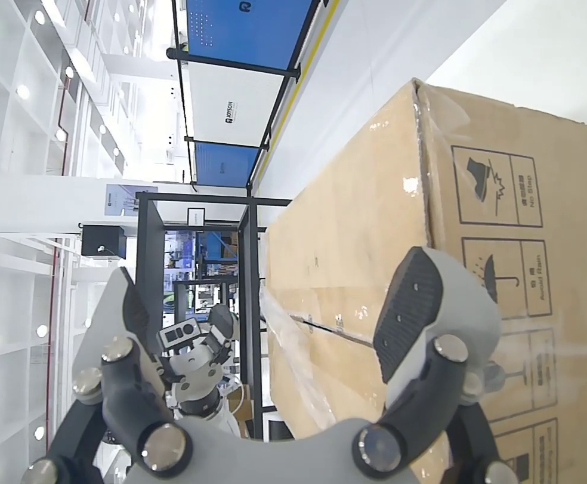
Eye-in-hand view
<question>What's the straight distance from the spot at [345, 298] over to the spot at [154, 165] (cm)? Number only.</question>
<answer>581.0</answer>
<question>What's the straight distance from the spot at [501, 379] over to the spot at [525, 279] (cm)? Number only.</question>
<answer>4.3</answer>
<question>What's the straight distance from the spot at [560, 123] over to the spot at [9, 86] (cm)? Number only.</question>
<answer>503.3</answer>
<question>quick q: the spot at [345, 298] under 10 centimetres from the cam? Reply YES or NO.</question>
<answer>NO</answer>
